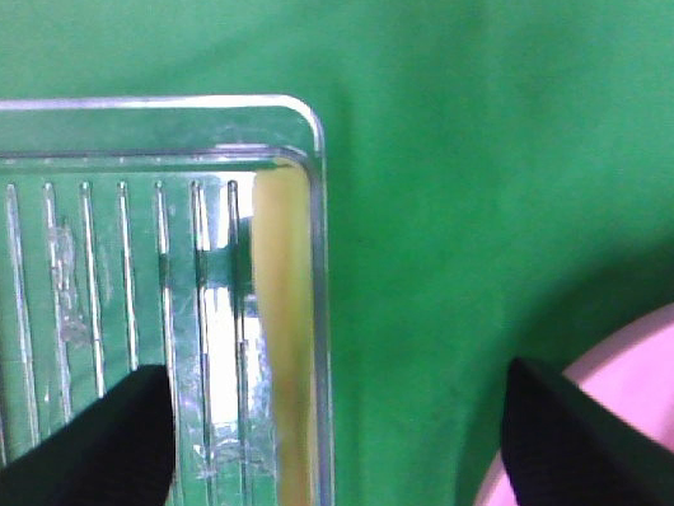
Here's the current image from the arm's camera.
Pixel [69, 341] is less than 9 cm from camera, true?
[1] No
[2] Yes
[1]
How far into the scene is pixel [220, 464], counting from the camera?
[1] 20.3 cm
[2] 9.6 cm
[1]
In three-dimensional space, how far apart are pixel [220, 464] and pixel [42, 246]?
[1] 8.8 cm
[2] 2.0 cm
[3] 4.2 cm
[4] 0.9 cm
[1]
